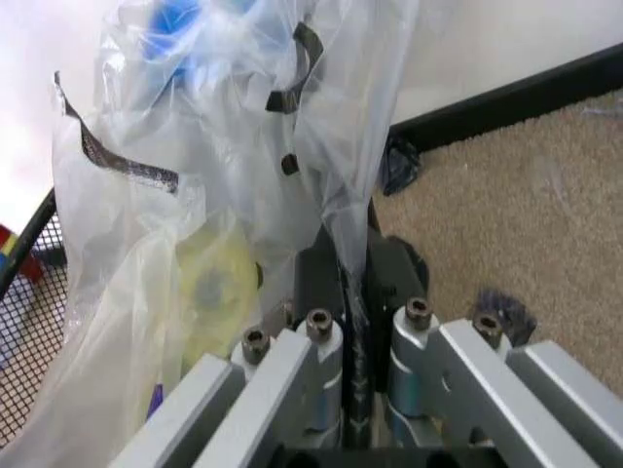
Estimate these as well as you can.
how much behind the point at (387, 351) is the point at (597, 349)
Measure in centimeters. About 21.0 cm further away.
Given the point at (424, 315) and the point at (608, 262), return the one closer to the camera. Looks like the point at (424, 315).
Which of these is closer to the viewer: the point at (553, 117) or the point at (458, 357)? The point at (458, 357).
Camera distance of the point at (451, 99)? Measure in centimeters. The camera is 42.9 cm from the point at (451, 99).
